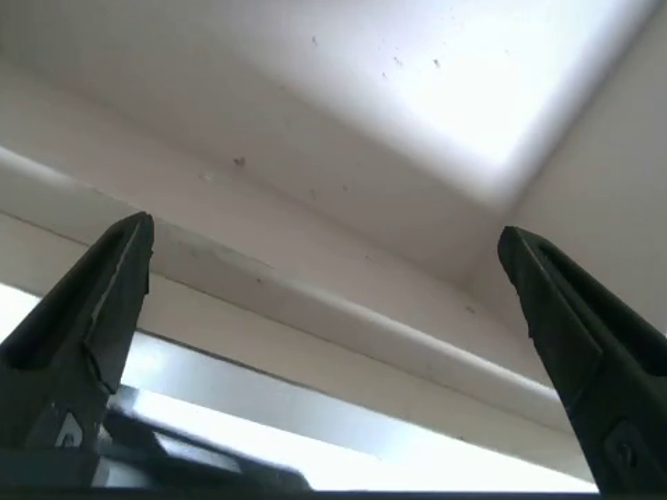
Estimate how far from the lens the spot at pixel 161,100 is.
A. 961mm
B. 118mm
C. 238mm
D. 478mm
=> C.
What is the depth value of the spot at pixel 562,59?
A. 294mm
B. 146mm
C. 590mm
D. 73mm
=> A.
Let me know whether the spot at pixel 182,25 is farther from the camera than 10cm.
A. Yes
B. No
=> A.
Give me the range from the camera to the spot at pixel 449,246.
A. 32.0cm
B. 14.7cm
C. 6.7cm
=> A.
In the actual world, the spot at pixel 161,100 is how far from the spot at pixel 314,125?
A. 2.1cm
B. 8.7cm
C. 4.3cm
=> B.
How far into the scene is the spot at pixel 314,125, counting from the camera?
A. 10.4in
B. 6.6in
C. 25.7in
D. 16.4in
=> A.
